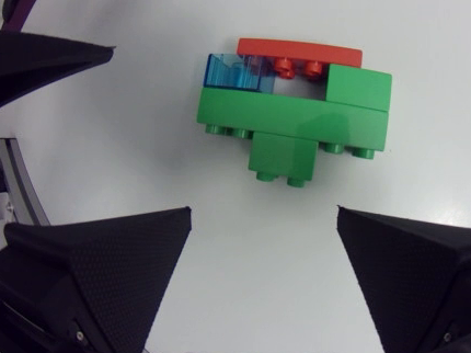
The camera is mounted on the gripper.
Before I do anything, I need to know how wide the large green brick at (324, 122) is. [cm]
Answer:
1.8 centimeters.
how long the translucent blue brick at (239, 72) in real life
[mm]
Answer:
37 millimeters.
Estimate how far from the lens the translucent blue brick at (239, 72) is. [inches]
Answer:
4.9 inches.
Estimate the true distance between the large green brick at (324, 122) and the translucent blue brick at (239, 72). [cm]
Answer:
5.0 centimeters.
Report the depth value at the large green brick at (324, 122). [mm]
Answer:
113 millimeters.
